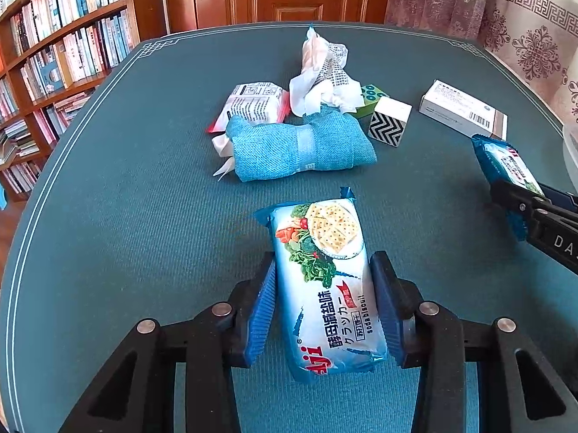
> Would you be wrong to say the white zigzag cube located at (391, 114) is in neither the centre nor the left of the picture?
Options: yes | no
no
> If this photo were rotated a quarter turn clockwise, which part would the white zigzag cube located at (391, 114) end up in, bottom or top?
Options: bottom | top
bottom
